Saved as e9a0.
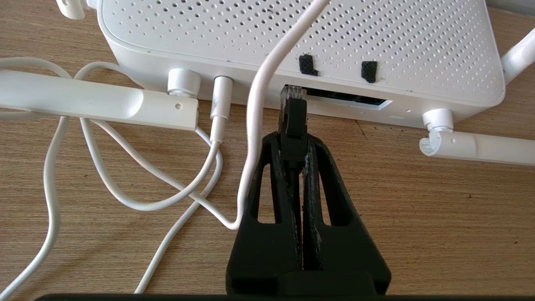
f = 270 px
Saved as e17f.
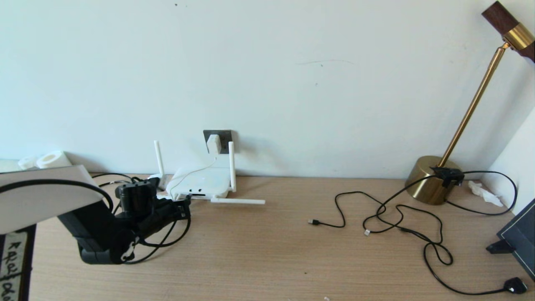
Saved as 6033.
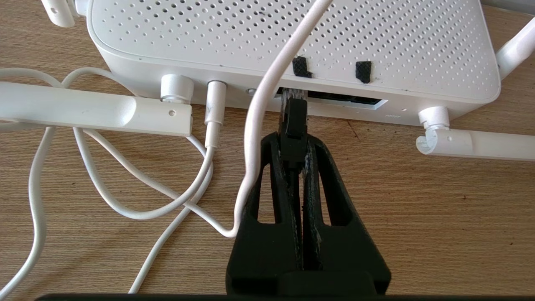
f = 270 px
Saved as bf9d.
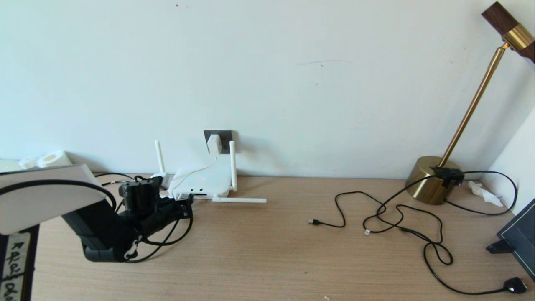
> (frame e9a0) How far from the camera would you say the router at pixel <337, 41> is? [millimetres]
The router at pixel <337, 41> sits about 161 mm away.
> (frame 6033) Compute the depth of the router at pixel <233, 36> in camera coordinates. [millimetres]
That's 143 mm.
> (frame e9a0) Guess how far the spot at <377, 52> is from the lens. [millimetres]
About 163 mm.
